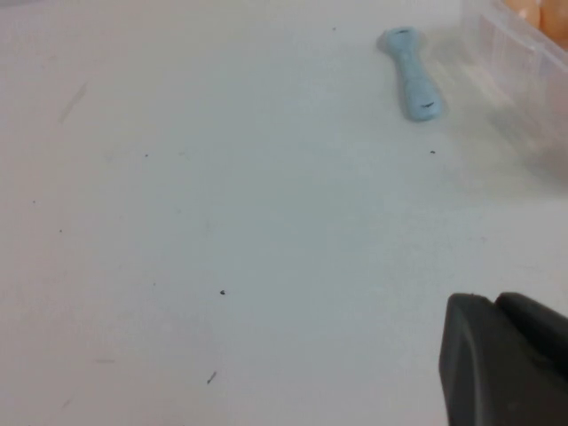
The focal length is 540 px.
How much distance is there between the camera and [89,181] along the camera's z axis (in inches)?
16.42

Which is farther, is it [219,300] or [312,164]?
[312,164]

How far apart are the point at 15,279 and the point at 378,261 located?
0.743 ft

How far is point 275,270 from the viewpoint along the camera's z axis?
313mm

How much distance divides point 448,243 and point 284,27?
0.371m

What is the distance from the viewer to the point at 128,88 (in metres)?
0.534

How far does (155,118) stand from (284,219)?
196 mm

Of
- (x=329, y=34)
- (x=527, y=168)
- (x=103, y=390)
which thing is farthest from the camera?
(x=329, y=34)

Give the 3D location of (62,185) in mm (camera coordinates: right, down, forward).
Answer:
(-172, -25, 418)

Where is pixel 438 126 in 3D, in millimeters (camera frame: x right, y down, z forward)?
(112, -67, 398)

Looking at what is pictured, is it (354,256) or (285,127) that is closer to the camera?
(354,256)

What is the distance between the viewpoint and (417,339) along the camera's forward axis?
0.262 m

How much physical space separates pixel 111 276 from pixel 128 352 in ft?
0.207

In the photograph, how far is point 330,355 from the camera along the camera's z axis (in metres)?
0.263

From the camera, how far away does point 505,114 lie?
394 mm

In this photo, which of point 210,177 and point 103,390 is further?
point 210,177

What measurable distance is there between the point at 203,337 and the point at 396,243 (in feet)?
0.397

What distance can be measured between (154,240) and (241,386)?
13.0 centimetres

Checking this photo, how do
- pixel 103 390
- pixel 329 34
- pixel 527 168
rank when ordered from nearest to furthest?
pixel 103 390 < pixel 527 168 < pixel 329 34

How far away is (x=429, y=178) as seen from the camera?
35.3 cm

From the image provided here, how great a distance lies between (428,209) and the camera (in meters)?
0.331

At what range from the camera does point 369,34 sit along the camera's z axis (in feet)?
1.777

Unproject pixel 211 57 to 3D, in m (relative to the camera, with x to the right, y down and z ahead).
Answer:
(-0.077, -0.166, 0.560)
